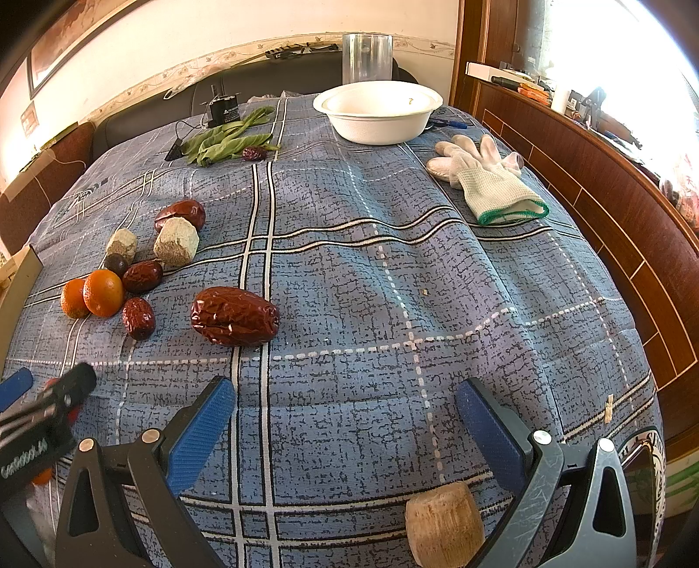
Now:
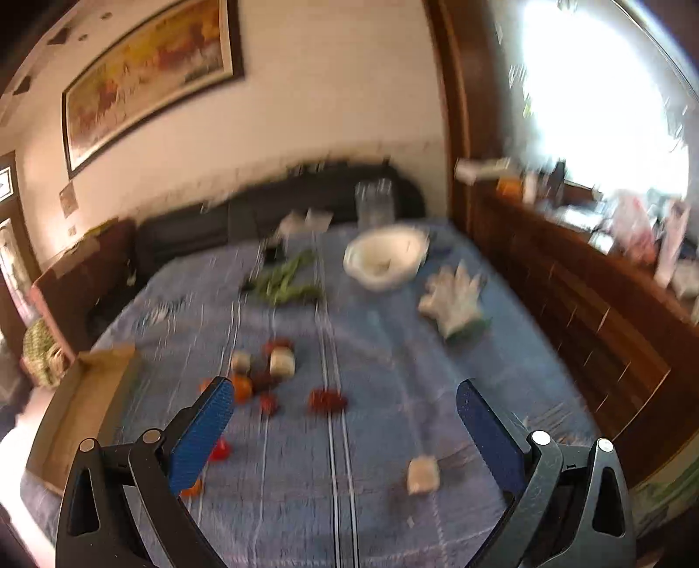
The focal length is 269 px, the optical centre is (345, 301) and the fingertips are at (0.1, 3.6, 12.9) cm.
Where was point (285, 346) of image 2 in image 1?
[187, 213]
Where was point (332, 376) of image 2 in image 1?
[257, 262]
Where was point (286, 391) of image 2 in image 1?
[171, 293]
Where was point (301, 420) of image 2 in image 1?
[182, 360]
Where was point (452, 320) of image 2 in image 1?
[489, 193]
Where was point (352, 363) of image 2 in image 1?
[301, 239]
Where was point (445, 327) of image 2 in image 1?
[477, 200]
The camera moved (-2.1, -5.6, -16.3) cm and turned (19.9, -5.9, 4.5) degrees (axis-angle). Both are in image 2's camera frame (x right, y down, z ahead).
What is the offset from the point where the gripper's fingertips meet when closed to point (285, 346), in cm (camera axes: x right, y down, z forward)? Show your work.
Same point in image 1: (187, 213)
Lens distortion: too large to triangulate
Depth by eye ~ 35.0 cm
Right of the camera = (x - centre x) * depth / focal length = (285 - 345) * 35.0 / 269 = -7.8 cm
Down from the camera = (y - centre y) * depth / focal length = (346 - 301) * 35.0 / 269 = 5.9 cm
From the fingertips = (right, down, depth) - fingertips = (-7.8, 5.9, 35.0) - (0.1, 3.6, 12.9) = (-7.9, 2.3, 22.1) cm
If I closed now, would that point be between the fingertips? no
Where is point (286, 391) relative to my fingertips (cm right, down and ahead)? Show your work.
Same point in image 1: (171, 293)
Lens distortion: too large to triangulate
Depth by eye ~ 31.1 cm
Right of the camera ~ -7.1 cm
Down from the camera ~ 10.9 cm
From the fingertips = (right, down, depth) - fingertips = (-7.1, 10.9, 31.1) - (0.1, 3.6, 12.9) = (-7.2, 7.3, 18.2) cm
If I closed now, would that point be between the fingertips? no
